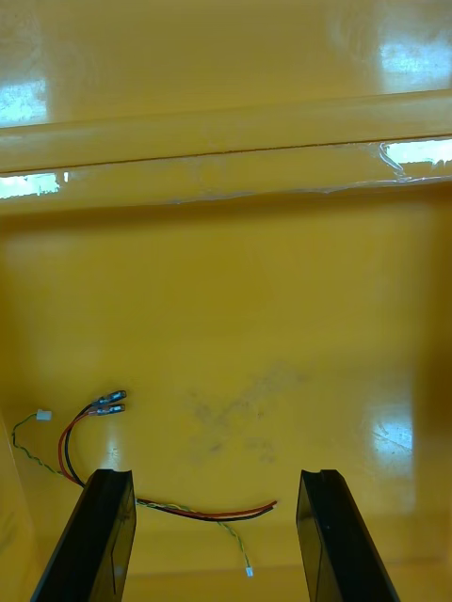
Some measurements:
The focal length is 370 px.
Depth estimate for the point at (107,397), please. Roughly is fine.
Depth: 9 inches.
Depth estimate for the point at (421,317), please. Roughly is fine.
Depth: 9 inches.
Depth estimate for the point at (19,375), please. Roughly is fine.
Depth: 9 inches.
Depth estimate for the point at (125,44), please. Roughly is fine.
Depth: 7 inches.
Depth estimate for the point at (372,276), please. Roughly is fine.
Depth: 8 inches.
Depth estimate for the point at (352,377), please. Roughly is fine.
Depth: 9 inches.
